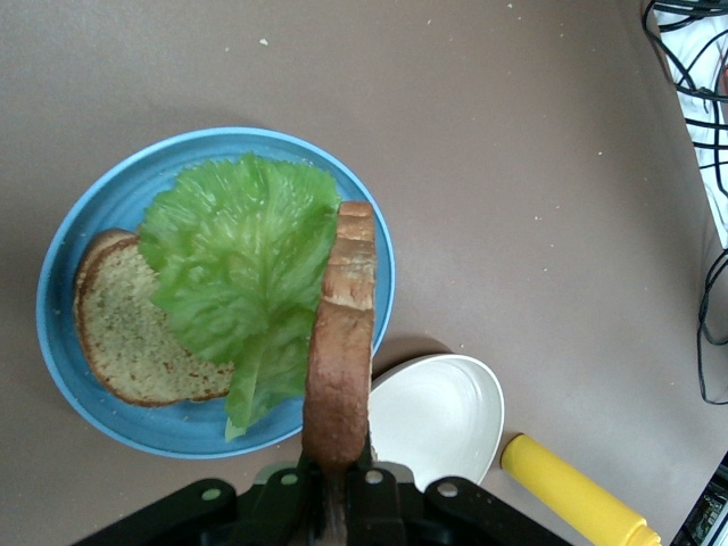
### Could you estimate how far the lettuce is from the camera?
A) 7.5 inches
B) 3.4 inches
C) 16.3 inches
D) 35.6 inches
A

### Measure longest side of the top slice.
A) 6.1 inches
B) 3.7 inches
B

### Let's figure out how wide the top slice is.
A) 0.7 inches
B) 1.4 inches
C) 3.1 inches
A

